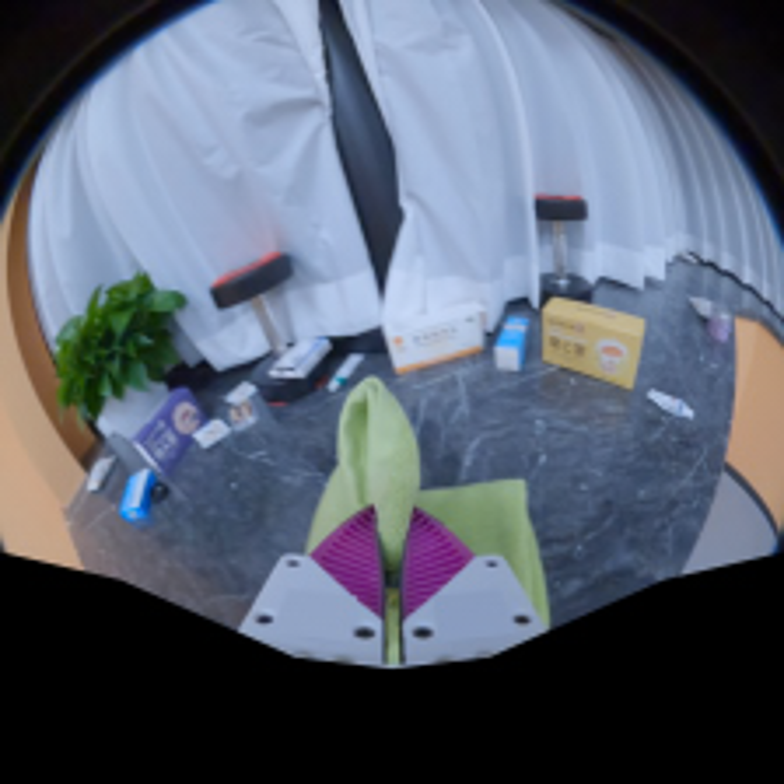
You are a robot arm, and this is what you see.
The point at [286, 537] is 0.0 centimeters above the work surface.
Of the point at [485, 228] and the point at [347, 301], the point at [347, 301] is lower.
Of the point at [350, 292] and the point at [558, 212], the point at [558, 212] is higher.
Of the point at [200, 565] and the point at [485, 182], the point at [485, 182] is higher.
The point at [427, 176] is 32.5 centimeters above the work surface.
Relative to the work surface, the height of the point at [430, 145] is 38.1 centimeters.
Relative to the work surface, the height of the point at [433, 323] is 7.4 centimeters.
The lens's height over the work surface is 30.2 centimeters.
